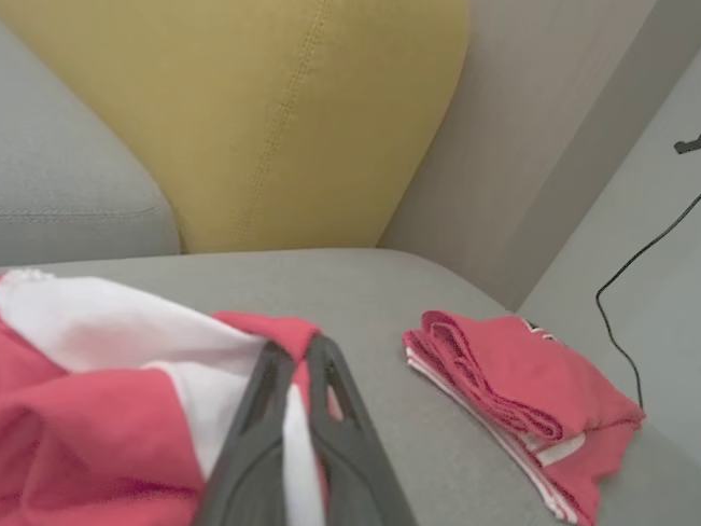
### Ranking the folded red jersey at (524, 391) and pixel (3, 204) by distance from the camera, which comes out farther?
pixel (3, 204)

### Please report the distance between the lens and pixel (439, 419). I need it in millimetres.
365 mm

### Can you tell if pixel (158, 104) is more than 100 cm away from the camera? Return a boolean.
false

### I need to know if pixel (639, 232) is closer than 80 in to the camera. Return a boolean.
true

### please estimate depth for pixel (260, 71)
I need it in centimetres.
55.7 cm

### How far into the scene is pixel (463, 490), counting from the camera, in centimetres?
31.5 cm

